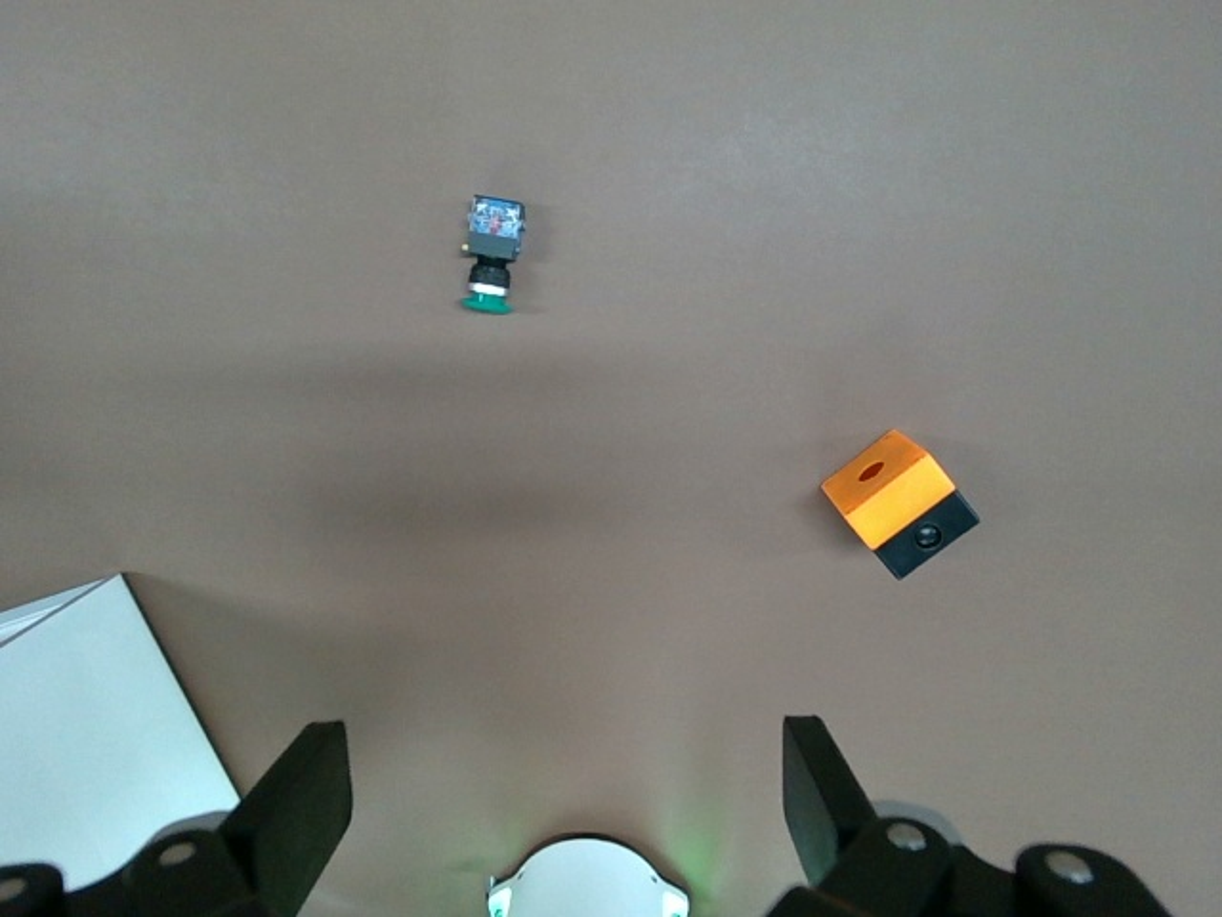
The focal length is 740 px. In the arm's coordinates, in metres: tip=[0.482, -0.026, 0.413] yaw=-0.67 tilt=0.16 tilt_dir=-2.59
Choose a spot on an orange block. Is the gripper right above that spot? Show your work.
Orange block: pixel (892, 482)
Spot straight below the gripper: (626, 393)
Error right in the image ≈ 0.184 m
Error up in the image ≈ -0.050 m
Image right, in the arm's axes = (cos(yaw), sin(yaw)) = (cos(-0.67), sin(-0.67)) = (0.784, -0.621)
Image up, in the arm's axes = (-sin(yaw), cos(yaw)) = (0.621, 0.784)
Move = error right × image right + error up × image up = 0.184 × (0.784, -0.621) + (-0.050) × (0.621, 0.784) = (0.113, -0.153) m
Goal = tip + move = (0.482, -0.026) + (0.113, -0.153) = (0.595, -0.179) m
Length of the move = √(0.113² + (-0.153)²) = 0.190 m
Lined up (within 0.02 m)? 0.190 ≥ 0.02, so no
